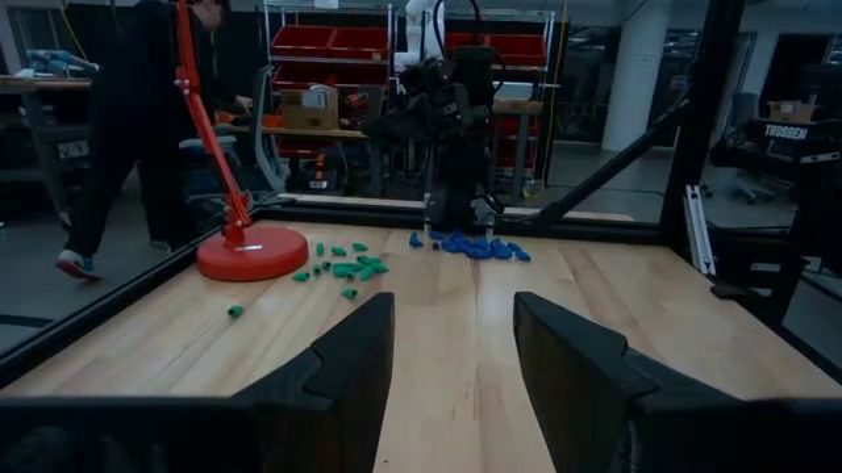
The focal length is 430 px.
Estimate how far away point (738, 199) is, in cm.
453.8
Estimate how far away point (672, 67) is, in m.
4.573
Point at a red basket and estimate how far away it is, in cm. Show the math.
Position in the image: (299, 40)
Edges: (274, 40), (333, 40)
Apparent size = 333 - 274 = 59 px
True size ≈ 59.3 cm
Depth = focal length * true size / apparent size = 430 * 59.3 / 59 = 432.2 cm
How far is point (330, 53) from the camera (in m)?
4.080
